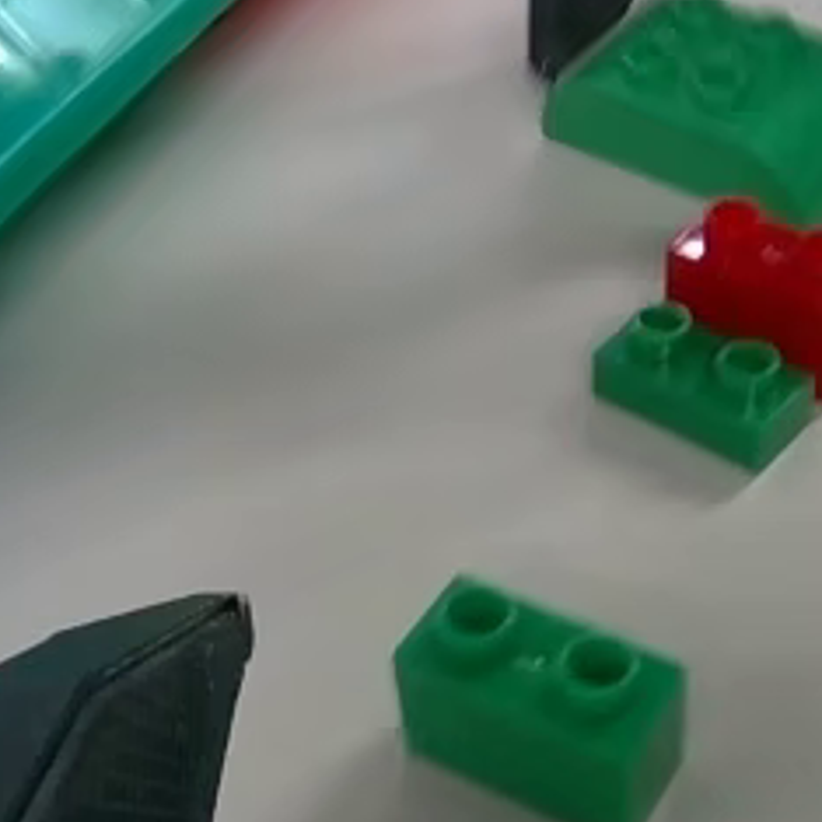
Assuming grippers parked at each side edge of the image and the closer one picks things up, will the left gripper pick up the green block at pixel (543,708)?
No
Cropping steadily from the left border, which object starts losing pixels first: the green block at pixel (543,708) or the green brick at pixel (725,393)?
The green block
